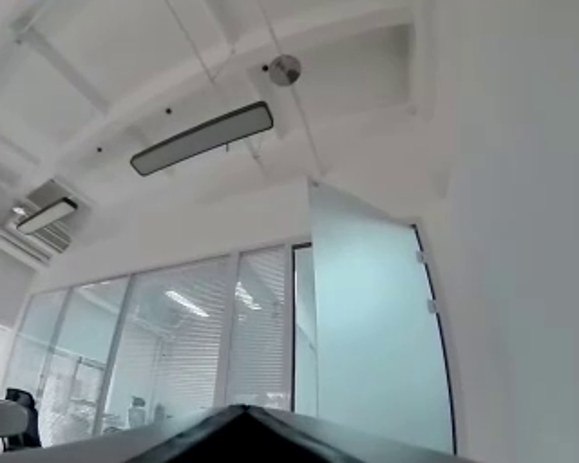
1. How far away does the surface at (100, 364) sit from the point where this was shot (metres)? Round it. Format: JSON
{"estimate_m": 1.85}
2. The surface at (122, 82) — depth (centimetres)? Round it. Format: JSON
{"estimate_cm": 209}
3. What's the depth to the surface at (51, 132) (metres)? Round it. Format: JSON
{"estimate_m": 2.30}
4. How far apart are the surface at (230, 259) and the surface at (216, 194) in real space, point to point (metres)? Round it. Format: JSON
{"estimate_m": 0.82}
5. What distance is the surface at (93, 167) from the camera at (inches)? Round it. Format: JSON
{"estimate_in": 111}
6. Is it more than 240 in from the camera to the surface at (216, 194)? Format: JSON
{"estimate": false}
